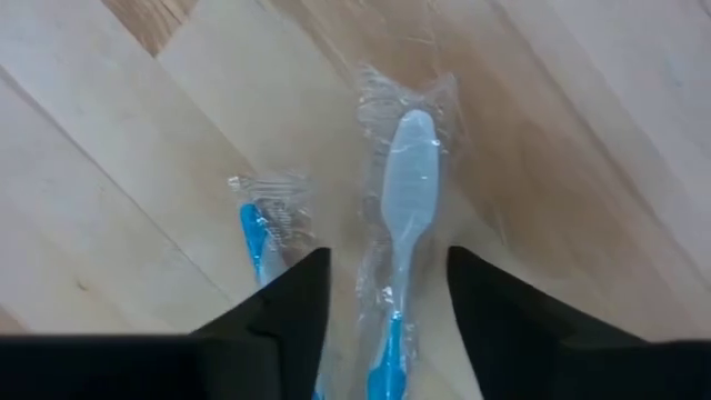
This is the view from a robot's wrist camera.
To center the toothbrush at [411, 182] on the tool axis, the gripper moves 0.004 metres right and 0.027 metres up.
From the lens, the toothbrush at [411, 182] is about 0.095 metres away.
